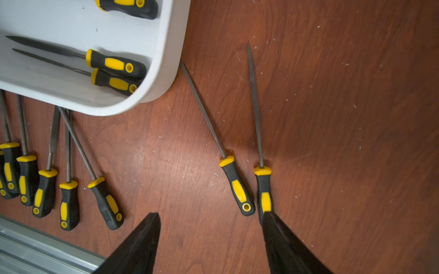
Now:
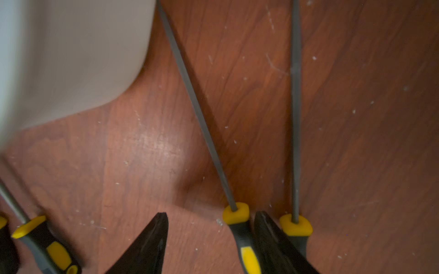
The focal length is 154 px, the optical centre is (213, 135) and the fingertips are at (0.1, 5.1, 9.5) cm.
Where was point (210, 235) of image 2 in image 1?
[211, 185]
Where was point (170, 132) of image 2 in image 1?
[186, 117]
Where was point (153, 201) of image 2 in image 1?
[175, 162]
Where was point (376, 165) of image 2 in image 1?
[305, 130]
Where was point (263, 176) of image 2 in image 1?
[241, 141]
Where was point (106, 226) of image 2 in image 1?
[143, 183]
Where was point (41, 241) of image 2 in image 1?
[102, 192]
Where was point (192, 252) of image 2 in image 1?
[199, 199]
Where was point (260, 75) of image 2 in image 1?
[234, 83]
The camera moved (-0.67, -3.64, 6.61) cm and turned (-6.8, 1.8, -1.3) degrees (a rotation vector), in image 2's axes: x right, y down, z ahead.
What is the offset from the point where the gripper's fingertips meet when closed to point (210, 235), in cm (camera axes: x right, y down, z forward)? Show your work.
In image 1: (211, 185)
Lens distortion: small
With the camera's turn undone = (211, 185) rotated by (6.8, -1.8, 1.3) degrees = (205, 165)
Shift in y = 165 - 235 = -70 px
Pixels from centre = 165 - 135 = 30 px
Depth = (focal length * move down - pixels from centre * move ahead) / shift = (154 * (-3.64) - 30 * 6.61) / (-70) = (-560.56 - 198.3) / (-70) = -758.86 / (-70) = 10.8 cm
Right of the camera ≈ -0.2 cm
Down from the camera ≈ 6.6 cm
From the fingertips = (right, down, depth) - fingertips = (-0.2, 6.6, 10.8) - (0.1, 5.1, 9.5) = (-0.3, 1.5, 1.3) cm
Is that point where the fingertips would close? no
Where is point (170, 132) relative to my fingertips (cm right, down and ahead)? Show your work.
In image 1: (186, 117)
Lens distortion: small, but non-square pixels can throw off triangulation
Estimated depth ≈ 9.3 cm
Right of the camera = (x - centre x) * depth / focal length = (170 - 213) * 9.3 / 154 = -2.6 cm
Down from the camera = (y - centre y) * depth / focal length = (132 - 135) * 9.3 / 154 = -0.2 cm
From the fingertips = (right, down, depth) - fingertips = (-2.6, -0.2, 9.3) - (0.1, 5.1, 9.5) = (-2.7, -5.3, -0.2) cm
Is that point where the fingertips would close? no
